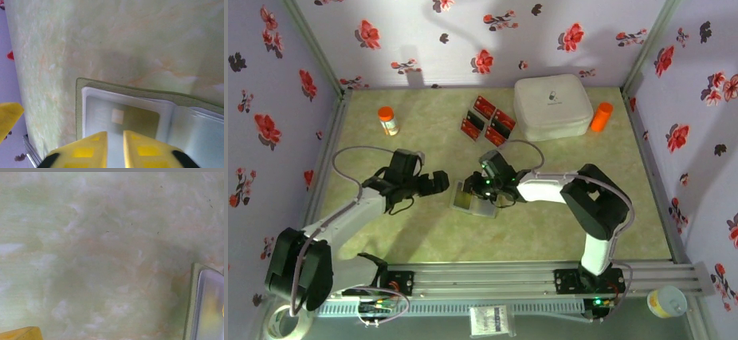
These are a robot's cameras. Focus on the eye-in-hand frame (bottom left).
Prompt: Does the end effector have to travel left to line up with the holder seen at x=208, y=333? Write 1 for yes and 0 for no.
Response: 0

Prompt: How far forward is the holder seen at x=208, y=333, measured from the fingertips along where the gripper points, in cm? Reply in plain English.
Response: Projected onto the approach axis, the distance from the fingertips to the holder seen at x=208, y=333 comes to 4.5 cm.

